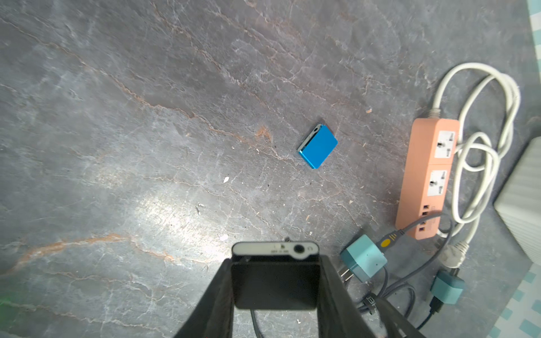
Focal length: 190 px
The Euclidean distance from the orange power strip @ (432, 139) to the teal adapter @ (363, 257) measures 166mm.
The width of the teal adapter @ (363, 257) is 46mm.
The distance between the lens and the orange power strip @ (432, 139) is 240mm.
